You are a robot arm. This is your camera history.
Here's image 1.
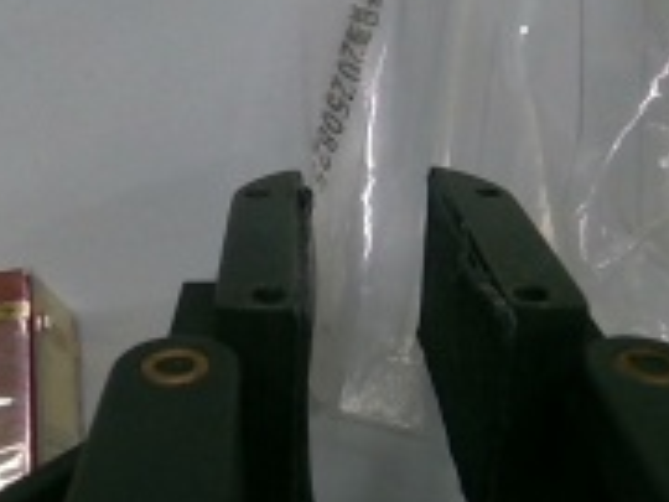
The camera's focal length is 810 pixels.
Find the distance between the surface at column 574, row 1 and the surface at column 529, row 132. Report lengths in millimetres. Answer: 23 mm
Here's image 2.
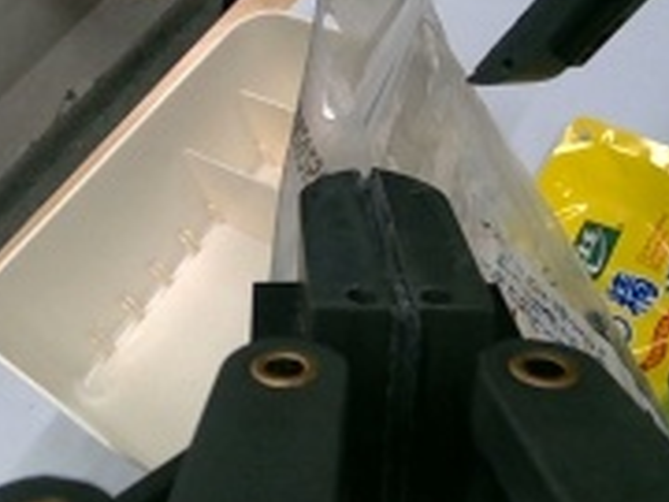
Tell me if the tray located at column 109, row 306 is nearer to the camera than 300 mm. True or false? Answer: false
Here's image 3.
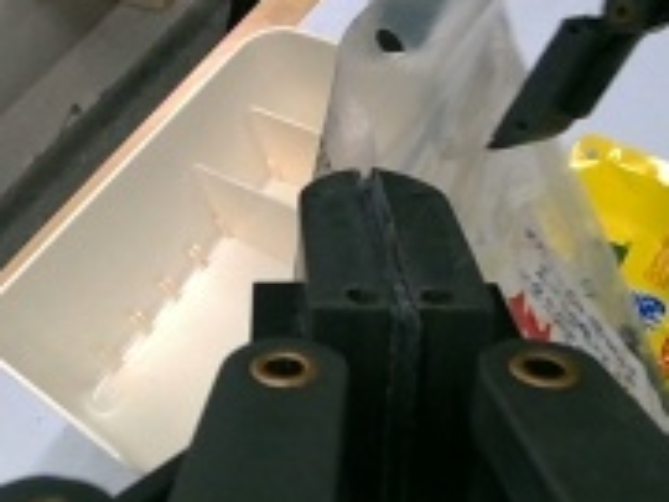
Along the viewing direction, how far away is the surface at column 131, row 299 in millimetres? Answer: 442 mm
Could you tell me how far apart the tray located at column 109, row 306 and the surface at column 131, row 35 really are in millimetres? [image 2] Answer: 1364 mm
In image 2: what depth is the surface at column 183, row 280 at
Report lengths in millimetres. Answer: 459 mm
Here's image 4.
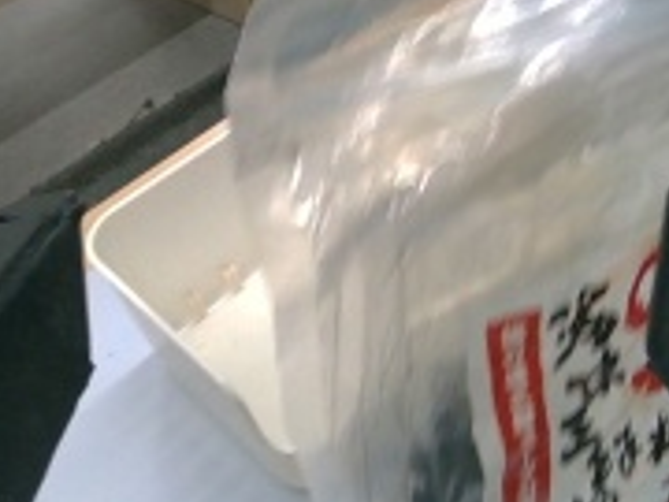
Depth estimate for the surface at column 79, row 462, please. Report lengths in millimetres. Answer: 390 mm
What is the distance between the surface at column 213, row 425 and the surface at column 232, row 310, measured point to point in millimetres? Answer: 68 mm
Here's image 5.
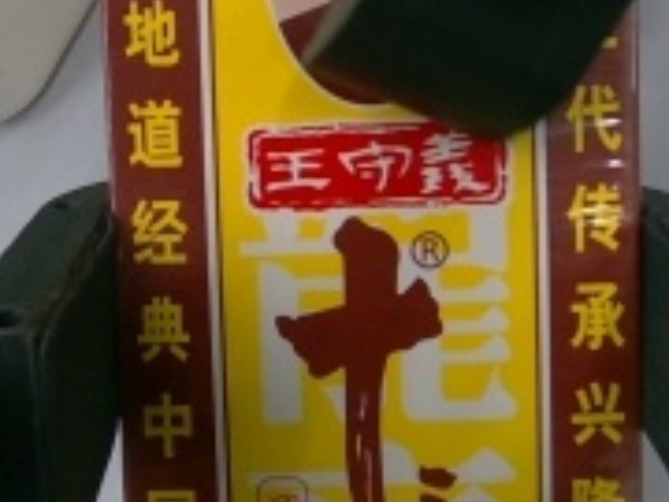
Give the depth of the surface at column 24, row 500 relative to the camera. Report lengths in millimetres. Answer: 63 mm
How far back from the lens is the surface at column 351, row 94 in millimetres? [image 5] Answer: 79 mm
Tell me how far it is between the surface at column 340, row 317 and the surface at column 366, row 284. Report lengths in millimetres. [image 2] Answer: 7 mm
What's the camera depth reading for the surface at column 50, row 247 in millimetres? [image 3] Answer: 389 mm
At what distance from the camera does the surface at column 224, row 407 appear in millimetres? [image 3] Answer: 67 mm
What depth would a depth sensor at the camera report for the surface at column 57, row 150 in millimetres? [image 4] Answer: 1579 mm
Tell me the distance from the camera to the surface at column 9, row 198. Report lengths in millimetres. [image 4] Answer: 1501 mm
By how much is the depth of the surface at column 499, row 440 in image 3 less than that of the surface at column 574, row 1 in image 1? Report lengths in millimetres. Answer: 48 mm
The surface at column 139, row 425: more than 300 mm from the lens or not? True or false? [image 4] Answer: true
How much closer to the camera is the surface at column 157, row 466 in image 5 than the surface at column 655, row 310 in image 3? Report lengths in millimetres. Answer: 301 mm
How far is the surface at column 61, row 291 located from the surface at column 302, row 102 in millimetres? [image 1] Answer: 47 mm
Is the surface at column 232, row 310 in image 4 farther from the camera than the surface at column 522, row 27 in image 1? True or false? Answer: true
